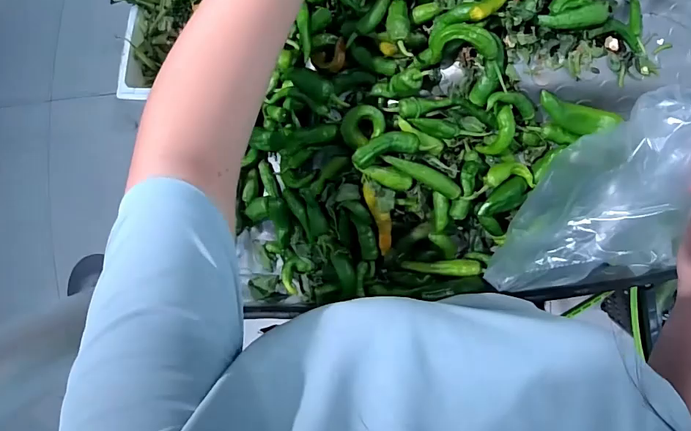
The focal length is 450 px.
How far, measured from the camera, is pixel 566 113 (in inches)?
13.88

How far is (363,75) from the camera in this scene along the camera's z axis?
1.231 feet

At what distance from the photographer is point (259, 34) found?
10.53 inches

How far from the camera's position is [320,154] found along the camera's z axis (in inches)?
16.16

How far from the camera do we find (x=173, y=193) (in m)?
0.234

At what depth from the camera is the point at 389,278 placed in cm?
43.8

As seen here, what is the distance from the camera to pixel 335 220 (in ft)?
1.379

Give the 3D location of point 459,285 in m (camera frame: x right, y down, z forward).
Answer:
(0.107, 0.069, 0.421)

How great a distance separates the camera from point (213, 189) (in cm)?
27.6

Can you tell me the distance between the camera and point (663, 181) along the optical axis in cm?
26.3
